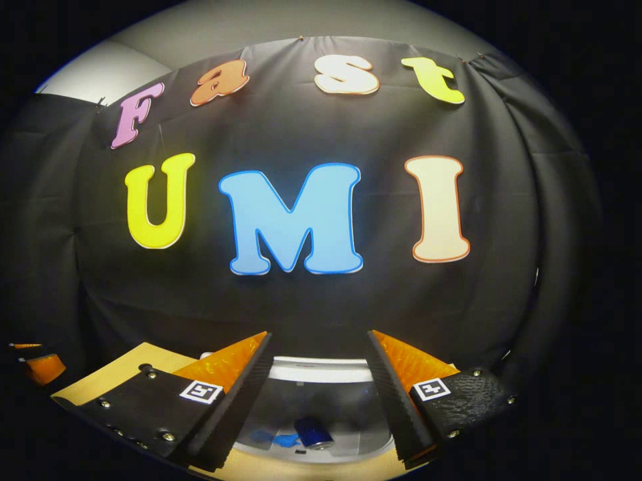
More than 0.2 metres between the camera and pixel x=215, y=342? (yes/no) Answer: yes
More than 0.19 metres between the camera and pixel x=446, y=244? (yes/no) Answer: yes
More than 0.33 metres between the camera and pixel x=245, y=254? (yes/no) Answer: yes
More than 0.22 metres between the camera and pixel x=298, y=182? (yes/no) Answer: yes
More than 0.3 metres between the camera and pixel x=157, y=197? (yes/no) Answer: yes
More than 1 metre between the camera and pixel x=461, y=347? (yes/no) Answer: no
